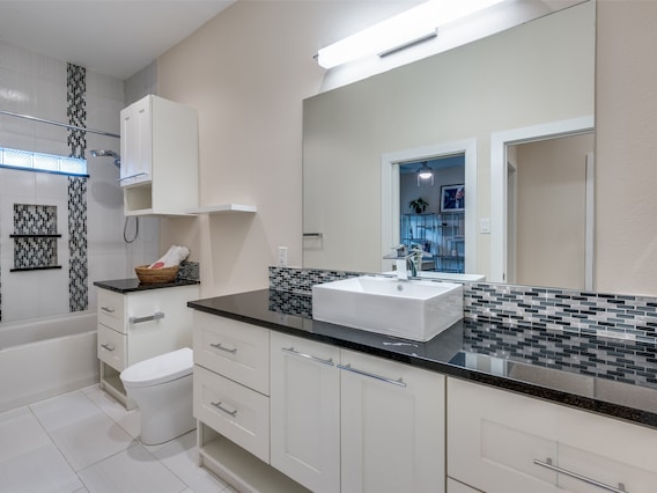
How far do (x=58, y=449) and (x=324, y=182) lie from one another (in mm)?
2090

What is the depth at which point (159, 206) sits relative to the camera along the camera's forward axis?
2.50 m

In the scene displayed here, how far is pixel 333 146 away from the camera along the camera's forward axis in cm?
190

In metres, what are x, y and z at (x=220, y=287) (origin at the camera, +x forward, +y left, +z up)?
(2.55, 0.80, -0.31)

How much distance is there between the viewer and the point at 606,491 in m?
0.71

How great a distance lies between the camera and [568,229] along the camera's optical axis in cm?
122

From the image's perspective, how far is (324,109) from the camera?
1.91m

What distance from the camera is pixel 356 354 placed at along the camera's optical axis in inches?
43.9

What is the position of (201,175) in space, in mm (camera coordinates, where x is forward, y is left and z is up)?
(2727, 1003, 565)

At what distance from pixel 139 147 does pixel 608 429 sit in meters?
2.93

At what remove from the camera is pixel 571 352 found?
98cm

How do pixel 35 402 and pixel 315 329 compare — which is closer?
pixel 315 329

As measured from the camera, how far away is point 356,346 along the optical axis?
109 centimetres

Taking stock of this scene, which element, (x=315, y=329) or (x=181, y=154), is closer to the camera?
(x=315, y=329)

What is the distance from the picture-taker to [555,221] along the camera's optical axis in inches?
49.9

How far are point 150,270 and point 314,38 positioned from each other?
1.92 meters

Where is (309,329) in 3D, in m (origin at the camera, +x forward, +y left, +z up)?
(1.24, 0.07, -0.30)

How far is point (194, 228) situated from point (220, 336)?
1452 mm

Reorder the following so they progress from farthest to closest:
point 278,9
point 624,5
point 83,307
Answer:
point 83,307 → point 278,9 → point 624,5

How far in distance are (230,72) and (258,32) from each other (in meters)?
0.35

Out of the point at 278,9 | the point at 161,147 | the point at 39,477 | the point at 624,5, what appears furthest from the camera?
the point at 161,147

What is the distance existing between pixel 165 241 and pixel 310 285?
176 cm

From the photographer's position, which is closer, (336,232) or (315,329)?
(315,329)
